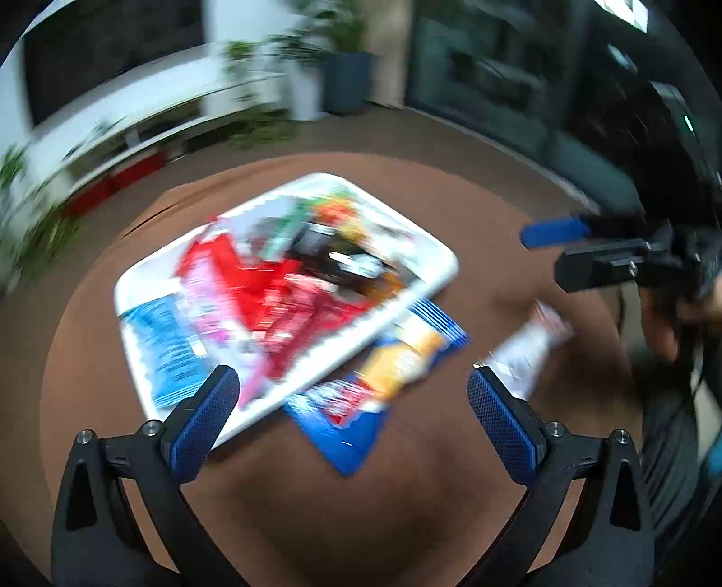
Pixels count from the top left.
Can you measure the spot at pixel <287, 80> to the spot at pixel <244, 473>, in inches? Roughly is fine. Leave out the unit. 89
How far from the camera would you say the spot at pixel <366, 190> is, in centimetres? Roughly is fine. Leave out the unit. 34
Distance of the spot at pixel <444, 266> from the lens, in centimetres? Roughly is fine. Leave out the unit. 23
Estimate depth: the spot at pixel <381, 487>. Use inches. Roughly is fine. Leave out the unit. 6
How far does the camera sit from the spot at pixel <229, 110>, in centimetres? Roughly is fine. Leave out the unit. 150
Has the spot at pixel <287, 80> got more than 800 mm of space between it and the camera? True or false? True.
